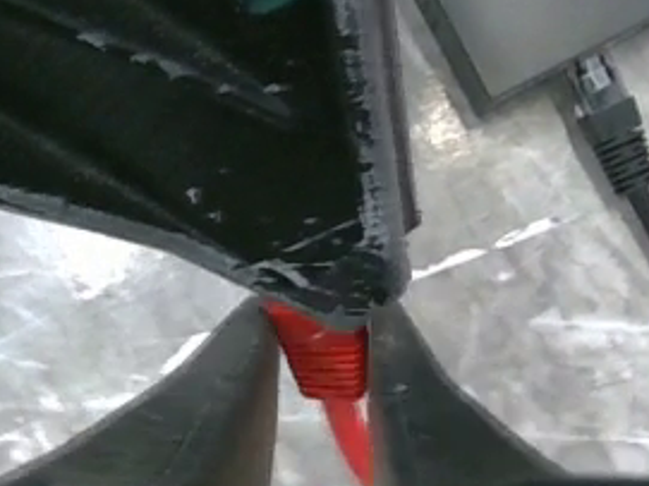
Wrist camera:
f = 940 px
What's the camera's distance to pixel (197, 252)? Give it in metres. ~0.113 metres
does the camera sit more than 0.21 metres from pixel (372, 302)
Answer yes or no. No
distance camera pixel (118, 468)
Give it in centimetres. ~8.3 centimetres
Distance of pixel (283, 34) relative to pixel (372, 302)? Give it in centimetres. ~4.0 centimetres
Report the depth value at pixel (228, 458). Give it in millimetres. ~88 millimetres
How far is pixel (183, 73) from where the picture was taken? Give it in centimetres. ~9.5 centimetres
